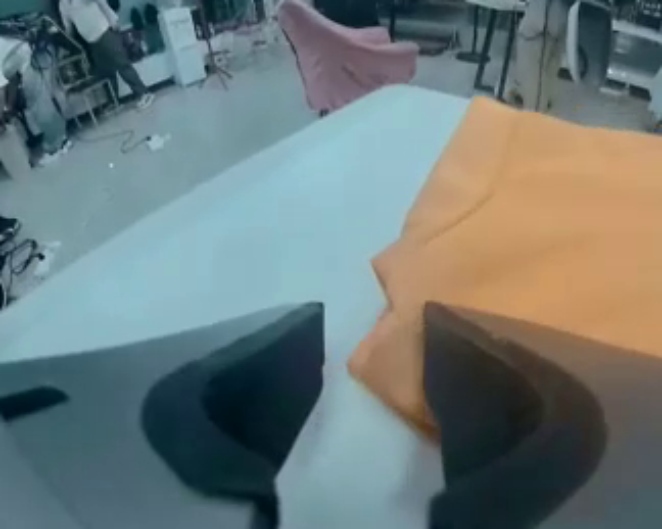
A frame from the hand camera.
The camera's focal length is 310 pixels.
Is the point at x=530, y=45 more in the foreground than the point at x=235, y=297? No.
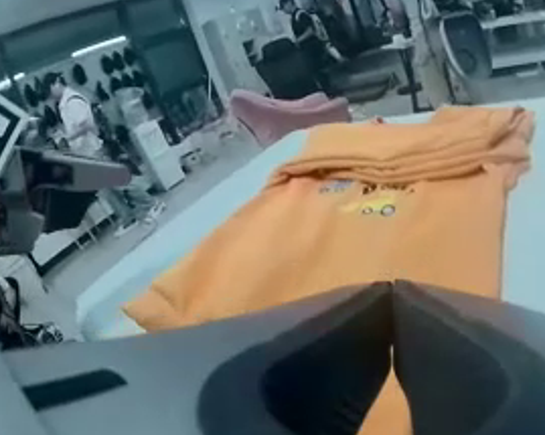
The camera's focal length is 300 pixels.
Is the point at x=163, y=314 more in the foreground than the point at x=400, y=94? Yes.
